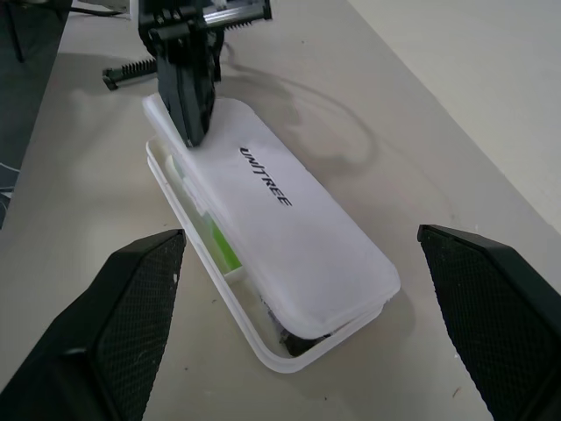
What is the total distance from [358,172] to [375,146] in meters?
0.04

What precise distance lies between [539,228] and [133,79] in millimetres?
375

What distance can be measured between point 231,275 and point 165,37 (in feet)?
0.49

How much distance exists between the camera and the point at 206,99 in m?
0.23

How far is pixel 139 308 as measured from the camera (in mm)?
69

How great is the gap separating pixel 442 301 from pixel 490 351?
2.0cm

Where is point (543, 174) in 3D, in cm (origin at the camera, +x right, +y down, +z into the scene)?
(23.4, -3.2, 29.8)

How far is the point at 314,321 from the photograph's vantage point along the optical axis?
0.17 meters

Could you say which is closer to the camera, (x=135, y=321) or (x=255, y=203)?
(x=135, y=321)

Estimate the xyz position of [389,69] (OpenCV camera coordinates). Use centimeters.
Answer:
(13.1, -16.1, 39.3)

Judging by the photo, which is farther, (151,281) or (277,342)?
(277,342)

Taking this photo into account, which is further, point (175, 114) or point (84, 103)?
point (84, 103)

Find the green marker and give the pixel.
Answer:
[219,244]

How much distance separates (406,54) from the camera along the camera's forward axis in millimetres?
418

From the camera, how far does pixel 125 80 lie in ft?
1.09

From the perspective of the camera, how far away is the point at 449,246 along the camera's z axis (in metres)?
0.09

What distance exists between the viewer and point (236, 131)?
9.74 inches

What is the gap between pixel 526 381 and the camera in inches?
2.37
